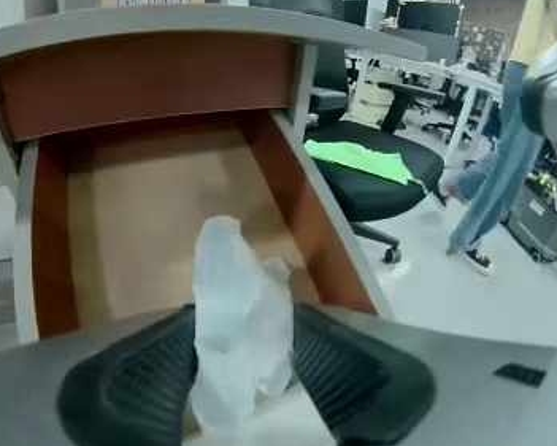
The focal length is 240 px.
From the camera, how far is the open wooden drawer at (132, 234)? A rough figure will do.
The camera is 158 millimeters from the open wooden drawer at (132, 234).
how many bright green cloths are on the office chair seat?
There is one green cloth on the seat.
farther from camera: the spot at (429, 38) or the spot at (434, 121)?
The spot at (434, 121) is farther.
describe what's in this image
A gripper with black fingers holds a crumpled whitish, translucent item over an open, empty-looking drawer, with an office chair and a person walking in the background.
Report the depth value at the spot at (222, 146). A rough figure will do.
The depth is 214 millimeters.
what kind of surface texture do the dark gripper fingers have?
ridged, with parallel grooves
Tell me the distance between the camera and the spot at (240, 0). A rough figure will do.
About 369 millimeters from the camera.
